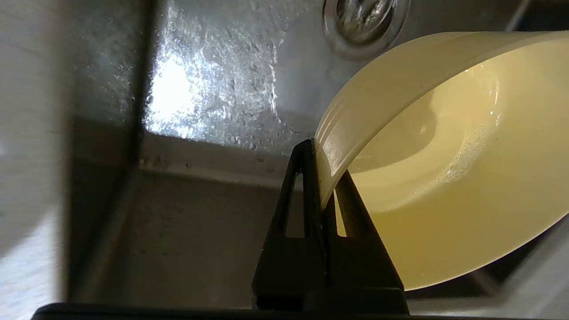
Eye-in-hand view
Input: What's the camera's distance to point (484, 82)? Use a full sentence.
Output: From the lens, point (484, 82) is about 13.7 centimeters away.
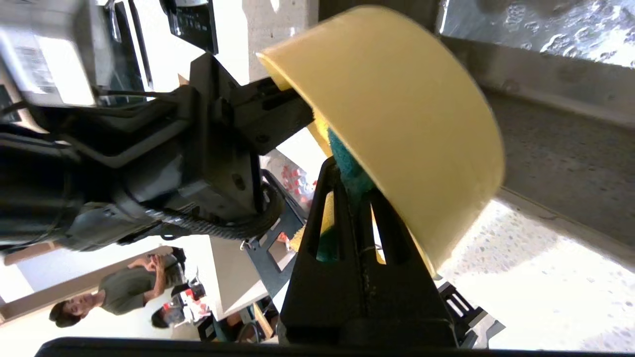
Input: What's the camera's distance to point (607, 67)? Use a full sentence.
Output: From the lens, point (607, 67) is about 31.8 centimeters away.
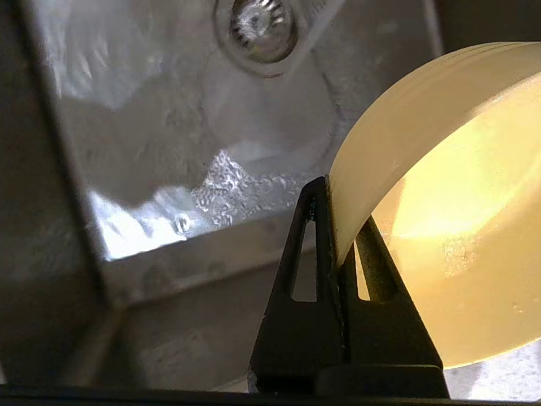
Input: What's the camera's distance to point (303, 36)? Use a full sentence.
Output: From the lens, point (303, 36) is about 46.4 centimeters away.
